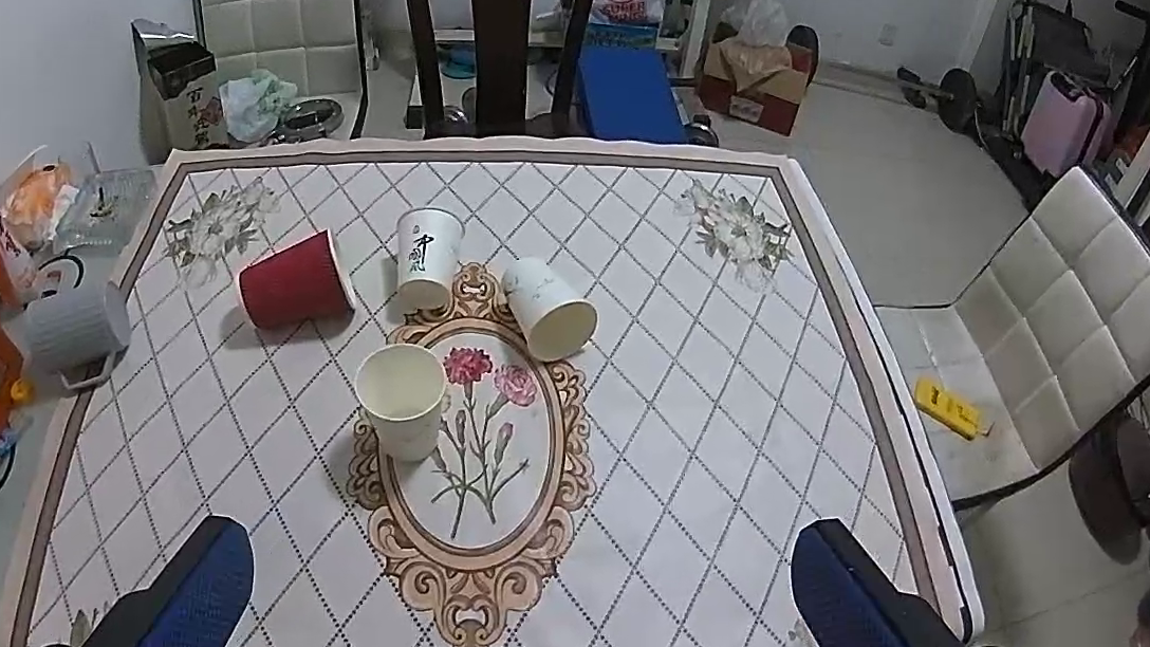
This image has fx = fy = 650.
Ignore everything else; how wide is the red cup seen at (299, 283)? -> 7.3 centimeters
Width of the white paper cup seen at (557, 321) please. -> 6.0 centimeters
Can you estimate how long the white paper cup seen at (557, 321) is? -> 10.5 centimeters
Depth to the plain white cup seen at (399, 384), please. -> 52.5 centimeters
